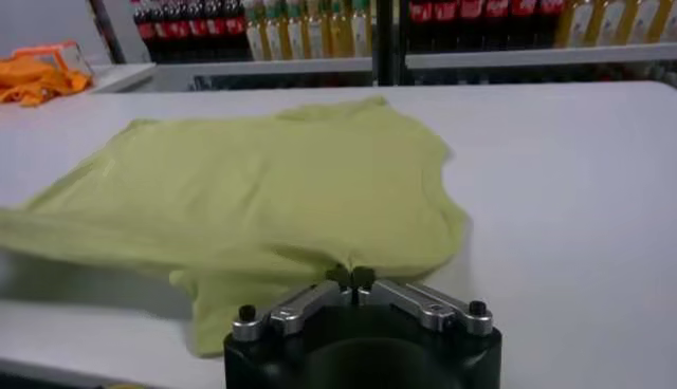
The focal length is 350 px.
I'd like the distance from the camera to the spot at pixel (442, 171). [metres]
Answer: 0.420 metres.
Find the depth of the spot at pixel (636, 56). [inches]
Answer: 37.5 inches.
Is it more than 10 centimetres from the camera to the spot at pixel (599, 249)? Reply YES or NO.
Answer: YES.
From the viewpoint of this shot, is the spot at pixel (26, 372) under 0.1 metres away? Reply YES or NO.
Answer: NO.
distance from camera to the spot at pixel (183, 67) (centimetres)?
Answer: 126.4 centimetres.
